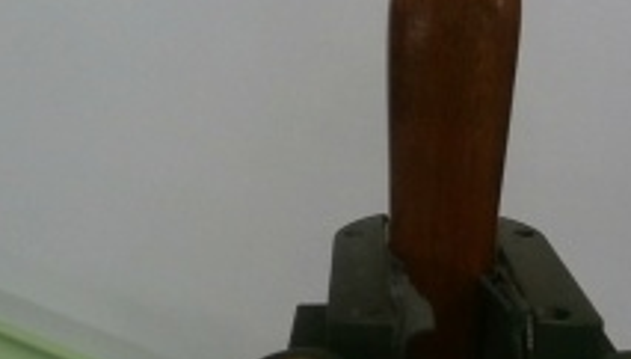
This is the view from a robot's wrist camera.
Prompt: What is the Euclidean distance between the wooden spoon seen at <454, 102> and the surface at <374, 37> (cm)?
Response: Around 19.1 centimeters.

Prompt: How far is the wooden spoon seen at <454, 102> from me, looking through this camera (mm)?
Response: Around 80 millimeters.

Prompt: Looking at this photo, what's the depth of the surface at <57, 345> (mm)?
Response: Around 217 millimeters.

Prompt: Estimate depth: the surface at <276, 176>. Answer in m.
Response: Around 0.244 meters.

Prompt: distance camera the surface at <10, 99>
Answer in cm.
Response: Around 26.8 centimeters.

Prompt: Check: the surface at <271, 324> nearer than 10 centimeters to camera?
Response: No.

